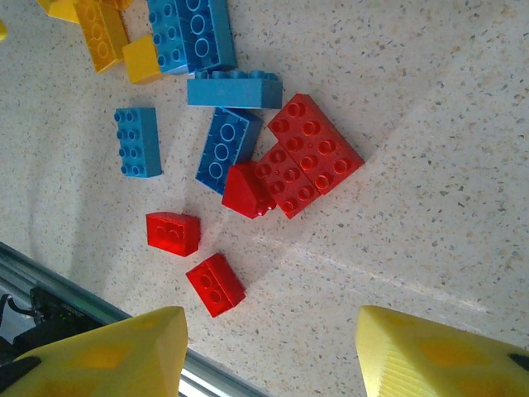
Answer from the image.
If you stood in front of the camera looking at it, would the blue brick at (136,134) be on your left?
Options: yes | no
no
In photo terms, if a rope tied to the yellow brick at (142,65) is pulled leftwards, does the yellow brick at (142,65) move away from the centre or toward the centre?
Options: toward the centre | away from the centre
away from the centre
